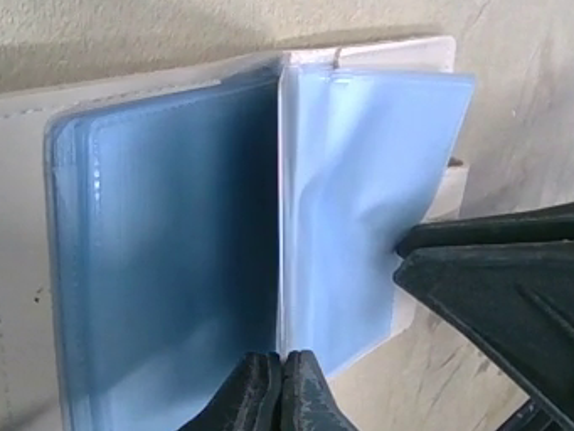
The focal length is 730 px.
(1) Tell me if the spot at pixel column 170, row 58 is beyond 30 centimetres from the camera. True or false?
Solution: false
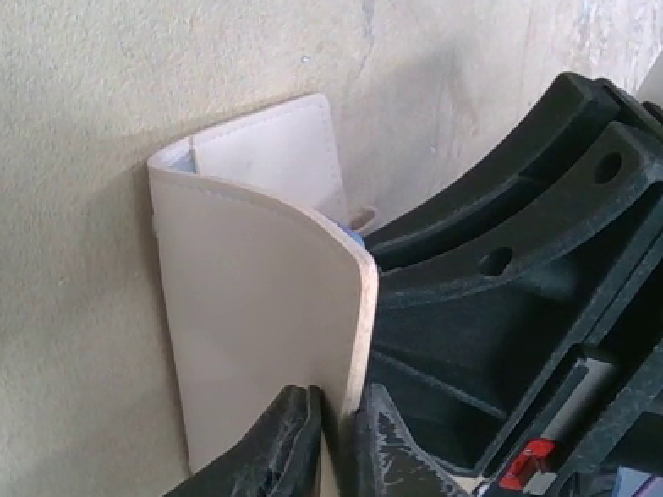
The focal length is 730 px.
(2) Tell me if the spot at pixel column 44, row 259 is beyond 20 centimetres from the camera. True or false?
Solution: false
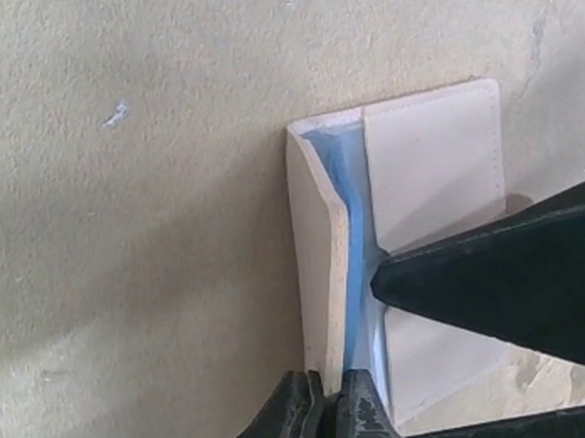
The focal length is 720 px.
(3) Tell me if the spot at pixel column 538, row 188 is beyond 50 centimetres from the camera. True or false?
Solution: false
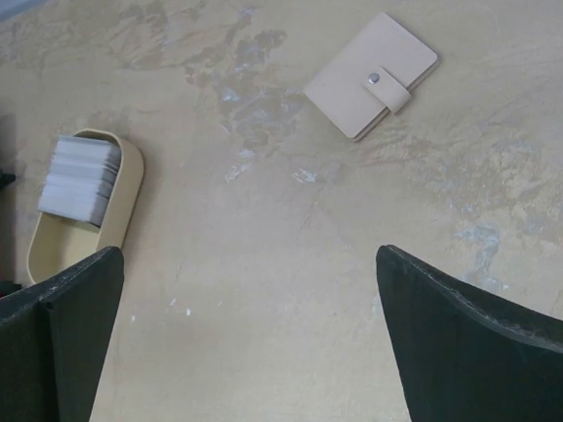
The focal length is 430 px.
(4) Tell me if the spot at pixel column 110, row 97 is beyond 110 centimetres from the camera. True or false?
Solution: false
